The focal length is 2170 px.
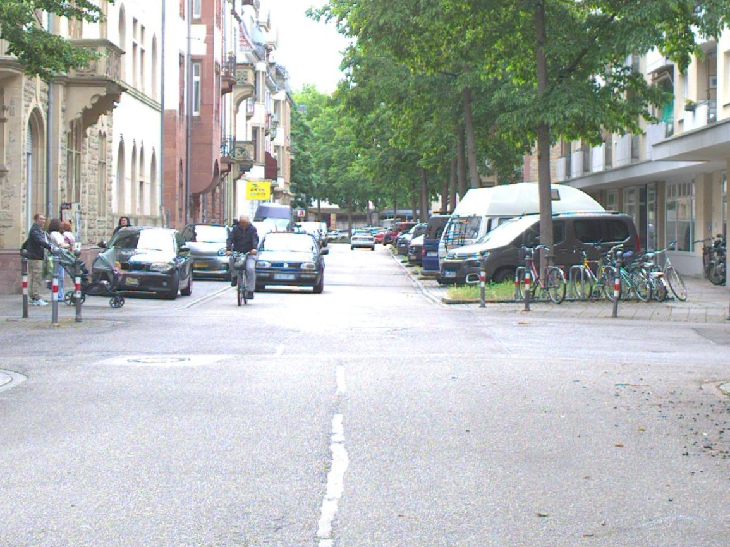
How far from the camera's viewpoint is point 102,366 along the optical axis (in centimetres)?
2269

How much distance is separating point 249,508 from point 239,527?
26.0 inches

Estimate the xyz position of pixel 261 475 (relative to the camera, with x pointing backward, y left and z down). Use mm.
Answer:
(-12944, 619, 1198)

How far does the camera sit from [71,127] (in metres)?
46.0

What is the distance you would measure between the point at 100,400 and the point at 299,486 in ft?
21.3

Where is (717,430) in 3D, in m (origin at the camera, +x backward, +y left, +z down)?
(-15.74, -2.54, 1.12)

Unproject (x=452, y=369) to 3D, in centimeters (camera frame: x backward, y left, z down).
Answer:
(-2134, -86, 93)

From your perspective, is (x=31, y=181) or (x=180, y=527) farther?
(x=31, y=181)

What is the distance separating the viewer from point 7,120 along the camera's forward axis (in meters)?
42.2

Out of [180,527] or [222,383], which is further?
[222,383]

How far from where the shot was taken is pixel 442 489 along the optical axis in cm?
1209

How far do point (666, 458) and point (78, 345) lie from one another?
12922mm

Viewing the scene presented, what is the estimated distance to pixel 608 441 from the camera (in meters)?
14.7

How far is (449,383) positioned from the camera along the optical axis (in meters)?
19.4

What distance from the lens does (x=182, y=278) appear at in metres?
43.2

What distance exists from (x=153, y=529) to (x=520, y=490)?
235 cm

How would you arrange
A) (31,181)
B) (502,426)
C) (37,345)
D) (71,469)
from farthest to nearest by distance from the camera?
(31,181), (37,345), (502,426), (71,469)

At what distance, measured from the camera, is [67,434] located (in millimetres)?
15471

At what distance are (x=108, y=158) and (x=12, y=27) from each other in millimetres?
19511

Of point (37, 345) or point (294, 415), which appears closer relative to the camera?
point (294, 415)

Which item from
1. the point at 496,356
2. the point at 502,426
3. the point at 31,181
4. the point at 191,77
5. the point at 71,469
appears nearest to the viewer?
the point at 71,469

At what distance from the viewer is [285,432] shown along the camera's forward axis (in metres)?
15.4

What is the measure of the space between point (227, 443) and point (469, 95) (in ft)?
181
